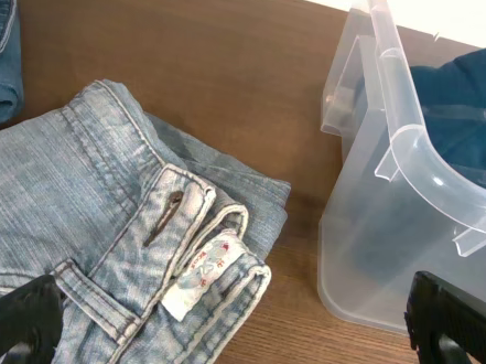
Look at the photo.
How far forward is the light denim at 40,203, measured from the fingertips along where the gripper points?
About 91 mm.
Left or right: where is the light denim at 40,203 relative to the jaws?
Left.
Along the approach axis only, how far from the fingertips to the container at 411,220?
About 52 mm.
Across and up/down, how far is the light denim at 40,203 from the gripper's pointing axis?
105 mm left, 29 mm down.
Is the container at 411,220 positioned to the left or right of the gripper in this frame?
Right.
